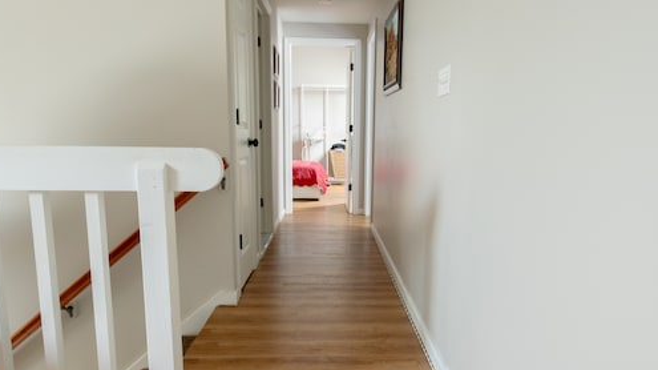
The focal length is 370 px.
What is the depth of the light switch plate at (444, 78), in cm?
147.1
